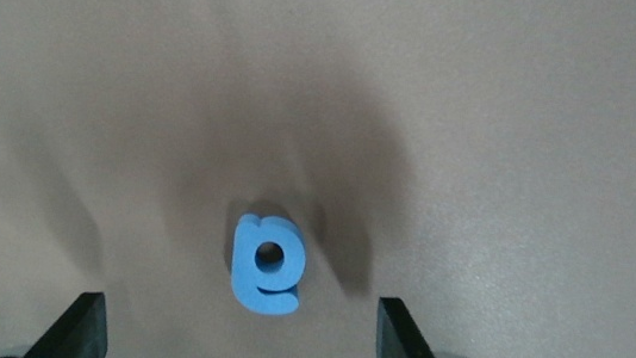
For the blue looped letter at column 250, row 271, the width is 2.4 centimetres.
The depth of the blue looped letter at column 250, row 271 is 15.1 centimetres.
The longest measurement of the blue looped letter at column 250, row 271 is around 3.4 centimetres.
